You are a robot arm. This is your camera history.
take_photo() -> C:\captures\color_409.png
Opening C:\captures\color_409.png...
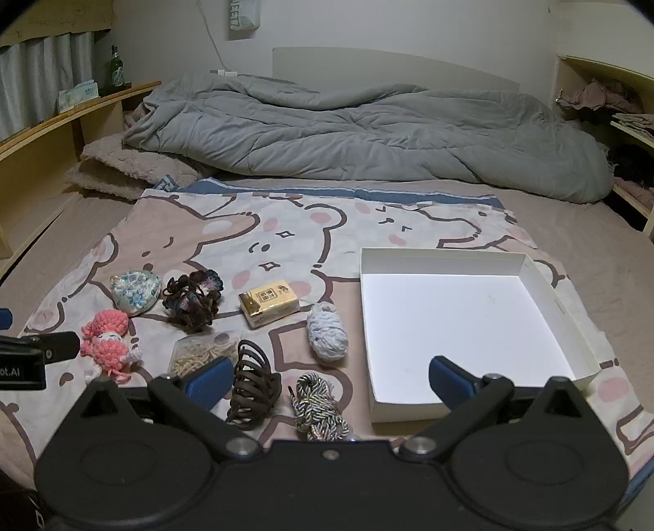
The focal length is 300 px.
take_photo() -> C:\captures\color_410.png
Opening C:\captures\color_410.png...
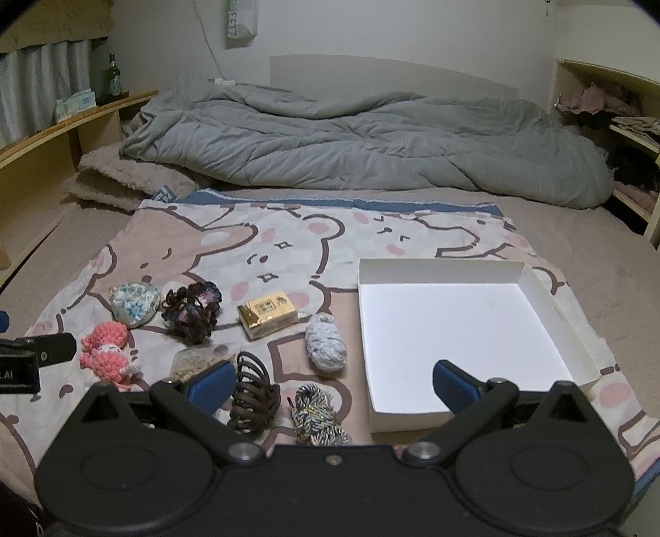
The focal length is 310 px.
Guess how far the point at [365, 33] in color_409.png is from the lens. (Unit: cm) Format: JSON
{"answer_cm": 97.5}
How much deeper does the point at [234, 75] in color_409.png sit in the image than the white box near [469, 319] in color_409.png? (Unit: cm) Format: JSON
{"answer_cm": 55.0}
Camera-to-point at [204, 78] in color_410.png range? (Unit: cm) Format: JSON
{"answer_cm": 107.0}
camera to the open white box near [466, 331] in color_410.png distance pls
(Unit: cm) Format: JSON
{"answer_cm": 42.5}
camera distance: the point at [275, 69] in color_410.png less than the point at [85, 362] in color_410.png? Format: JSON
{"answer": false}
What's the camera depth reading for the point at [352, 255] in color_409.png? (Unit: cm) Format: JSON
{"answer_cm": 54.5}
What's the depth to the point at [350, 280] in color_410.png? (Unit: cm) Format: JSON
{"answer_cm": 52.0}
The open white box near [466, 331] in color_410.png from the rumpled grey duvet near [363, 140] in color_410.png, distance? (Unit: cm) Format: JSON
{"answer_cm": 74.3}
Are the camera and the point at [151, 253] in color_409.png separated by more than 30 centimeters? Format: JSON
{"answer": true}
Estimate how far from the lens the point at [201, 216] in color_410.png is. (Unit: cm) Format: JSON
{"answer_cm": 67.0}
